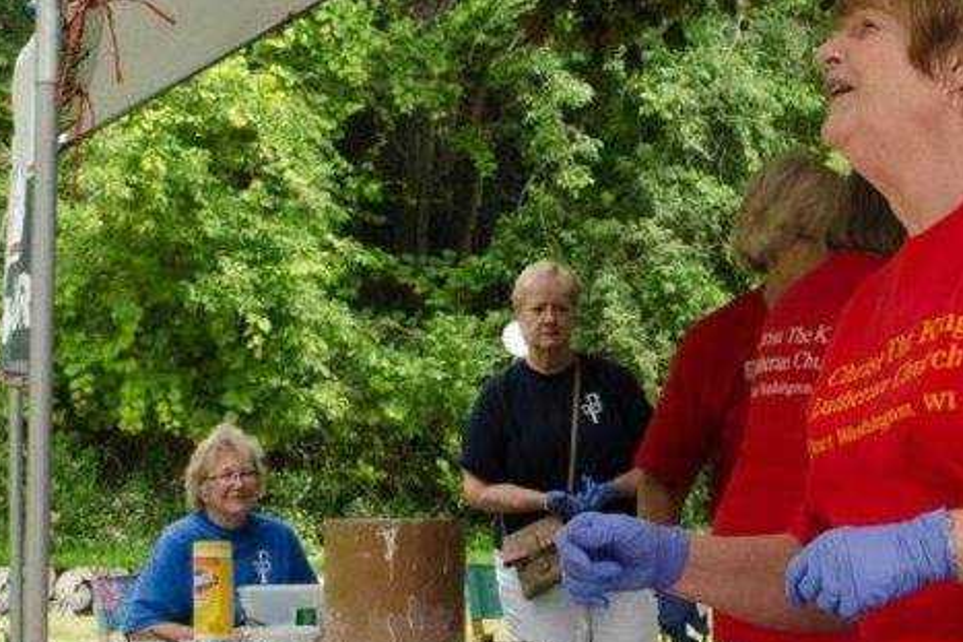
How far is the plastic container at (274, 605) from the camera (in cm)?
542.6
